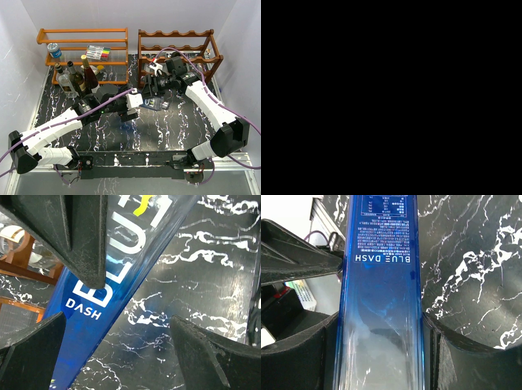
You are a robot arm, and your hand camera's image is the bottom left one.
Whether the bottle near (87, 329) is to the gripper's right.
No
